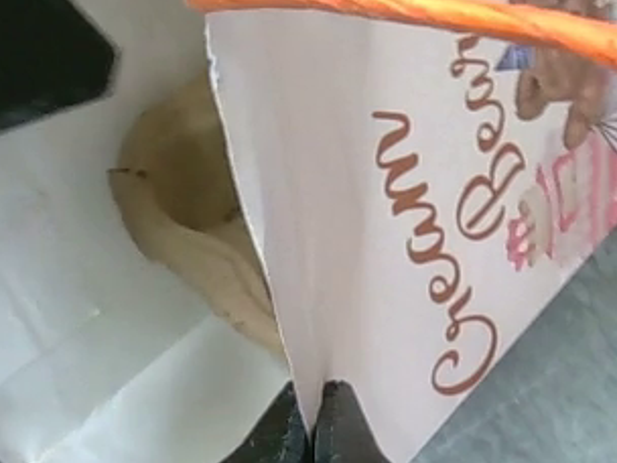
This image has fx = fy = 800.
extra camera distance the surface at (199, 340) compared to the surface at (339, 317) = 12.5 centimetres
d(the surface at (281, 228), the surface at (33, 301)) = 13.3 centimetres
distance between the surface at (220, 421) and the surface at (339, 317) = 11.5 centimetres
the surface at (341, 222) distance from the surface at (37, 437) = 13.5 centimetres
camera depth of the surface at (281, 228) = 12.2 centimetres
